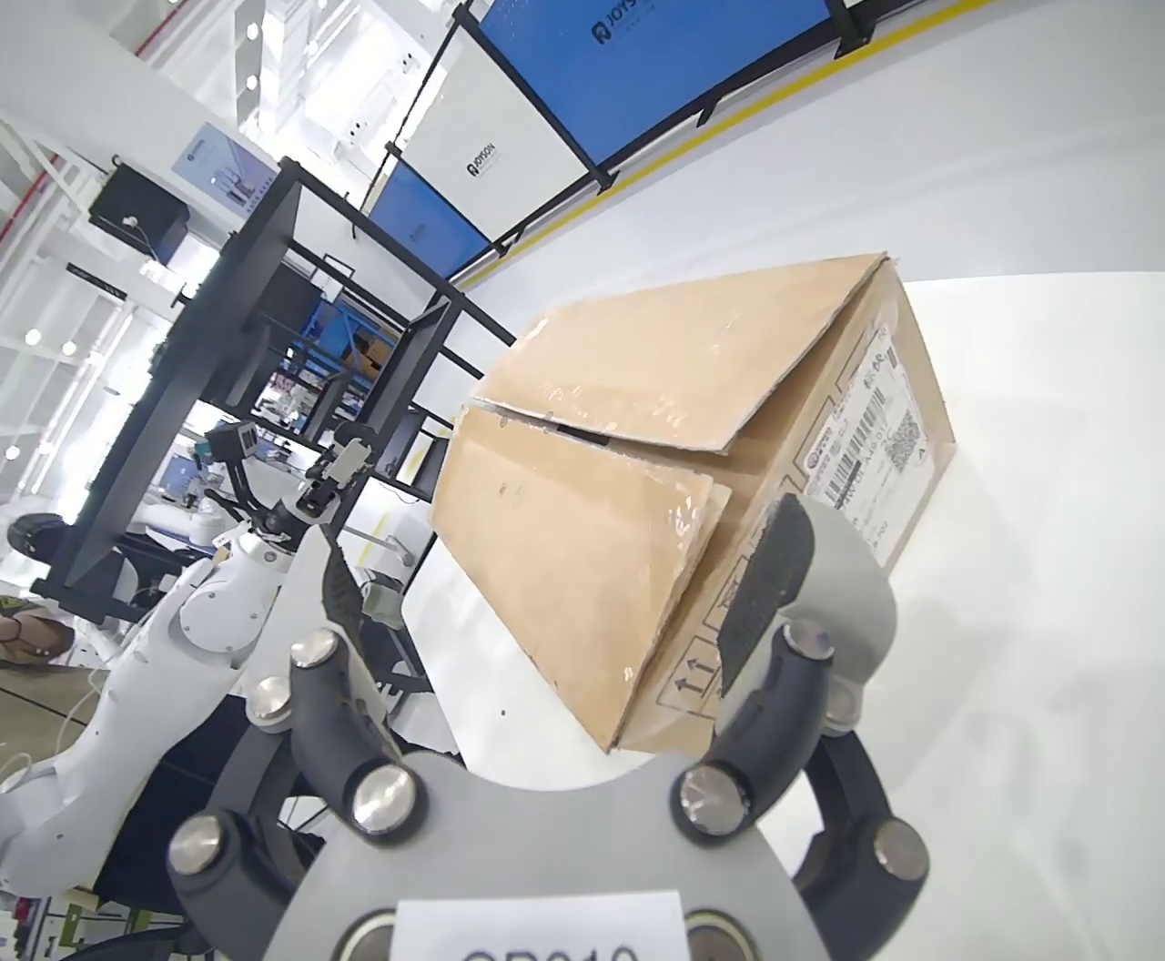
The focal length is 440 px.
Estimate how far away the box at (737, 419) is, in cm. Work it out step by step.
Real size ≈ 26.1 cm
Endpoints: (516, 638), (893, 266)
Apparent size = √((893 - 516)² + (638 - 266)²) = 530 px
Depth = focal length · real size / apparent size = 440 · 26.1 / 530 = 21.7 cm
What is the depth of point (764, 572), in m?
0.09
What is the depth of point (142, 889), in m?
0.55
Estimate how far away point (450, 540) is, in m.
0.37
